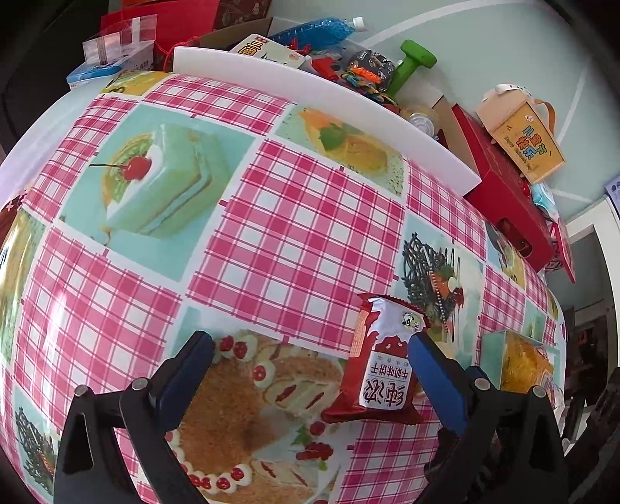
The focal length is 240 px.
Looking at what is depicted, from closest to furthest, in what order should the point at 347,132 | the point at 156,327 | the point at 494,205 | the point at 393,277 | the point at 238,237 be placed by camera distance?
the point at 156,327 < the point at 238,237 < the point at 393,277 < the point at 347,132 < the point at 494,205

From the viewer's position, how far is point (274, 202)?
0.148m

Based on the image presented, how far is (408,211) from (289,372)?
153 millimetres

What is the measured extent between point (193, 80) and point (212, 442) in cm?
27.9

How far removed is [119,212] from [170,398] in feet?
0.389

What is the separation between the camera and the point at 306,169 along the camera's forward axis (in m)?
0.160

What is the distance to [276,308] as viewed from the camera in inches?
5.27

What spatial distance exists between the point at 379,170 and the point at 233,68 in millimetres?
187

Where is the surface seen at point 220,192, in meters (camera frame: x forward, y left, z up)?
(0.138, 0.056, 0.047)

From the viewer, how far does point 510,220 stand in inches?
12.03

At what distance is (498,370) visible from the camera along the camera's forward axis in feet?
0.486

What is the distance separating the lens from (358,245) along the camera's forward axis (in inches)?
6.34

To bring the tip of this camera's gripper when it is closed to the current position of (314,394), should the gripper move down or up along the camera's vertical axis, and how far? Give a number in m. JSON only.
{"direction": "down", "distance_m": 0.039}

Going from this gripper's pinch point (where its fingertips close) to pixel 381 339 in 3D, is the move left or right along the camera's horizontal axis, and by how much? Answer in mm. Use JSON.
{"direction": "right", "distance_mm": 40}

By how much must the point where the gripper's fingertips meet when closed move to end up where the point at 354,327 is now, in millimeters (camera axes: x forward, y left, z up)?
(16, -29, -4)

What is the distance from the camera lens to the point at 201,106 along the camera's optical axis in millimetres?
145

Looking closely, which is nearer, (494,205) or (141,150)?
(141,150)

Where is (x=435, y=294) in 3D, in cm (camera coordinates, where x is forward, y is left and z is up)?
(17.6, -10.4, -2.3)

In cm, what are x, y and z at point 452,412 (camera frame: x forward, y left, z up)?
(6.2, -5.1, -5.2)

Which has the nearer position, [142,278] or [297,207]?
[142,278]

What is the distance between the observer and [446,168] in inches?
8.91

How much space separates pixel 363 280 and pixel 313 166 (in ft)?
0.293

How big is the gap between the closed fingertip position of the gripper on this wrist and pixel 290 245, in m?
0.051

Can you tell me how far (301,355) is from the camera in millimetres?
130

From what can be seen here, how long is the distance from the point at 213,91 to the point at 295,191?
125 mm

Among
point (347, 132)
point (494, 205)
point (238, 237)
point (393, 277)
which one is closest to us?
point (238, 237)

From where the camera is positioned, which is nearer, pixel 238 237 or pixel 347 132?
pixel 238 237
